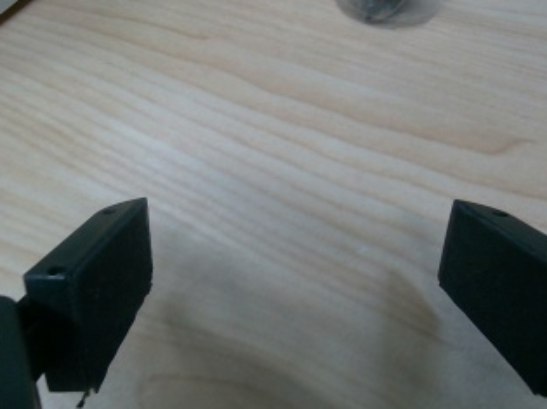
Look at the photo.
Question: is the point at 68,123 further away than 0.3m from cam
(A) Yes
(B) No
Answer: B

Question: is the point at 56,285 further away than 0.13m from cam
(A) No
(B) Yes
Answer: A

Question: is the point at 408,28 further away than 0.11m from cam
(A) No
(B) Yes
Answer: B

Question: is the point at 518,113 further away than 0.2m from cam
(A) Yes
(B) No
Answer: B

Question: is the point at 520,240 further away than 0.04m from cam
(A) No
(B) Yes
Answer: B

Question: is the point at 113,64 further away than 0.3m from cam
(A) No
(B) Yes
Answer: A

